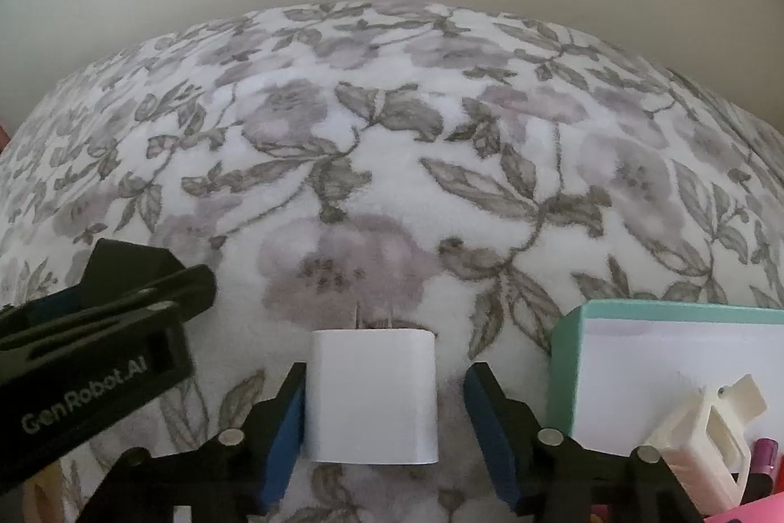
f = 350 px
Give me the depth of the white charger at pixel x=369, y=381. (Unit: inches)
3.9 in
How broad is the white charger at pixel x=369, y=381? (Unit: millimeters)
40 mm
